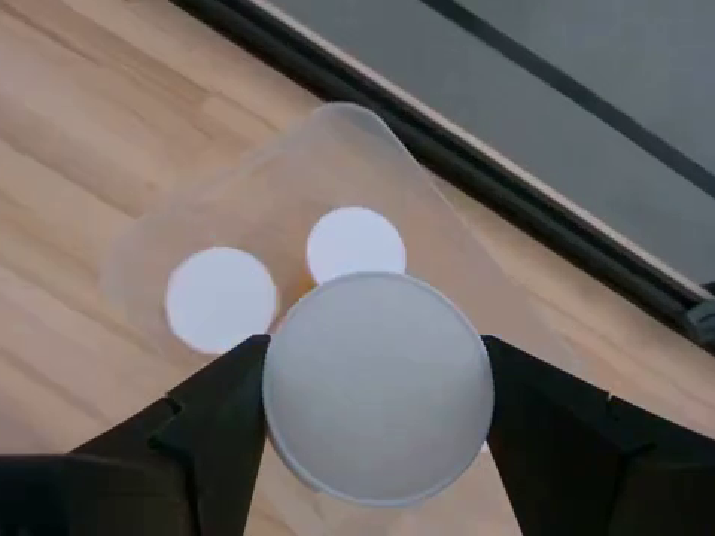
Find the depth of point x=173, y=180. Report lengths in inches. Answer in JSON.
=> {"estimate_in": 11.5}
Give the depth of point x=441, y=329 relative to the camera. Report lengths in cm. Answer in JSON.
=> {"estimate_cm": 9.9}
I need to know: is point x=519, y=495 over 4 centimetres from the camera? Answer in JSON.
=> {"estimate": true}
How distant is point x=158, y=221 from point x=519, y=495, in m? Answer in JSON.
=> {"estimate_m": 0.257}
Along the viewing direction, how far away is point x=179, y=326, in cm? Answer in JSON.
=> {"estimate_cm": 21.3}
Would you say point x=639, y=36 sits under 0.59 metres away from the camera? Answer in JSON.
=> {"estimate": false}
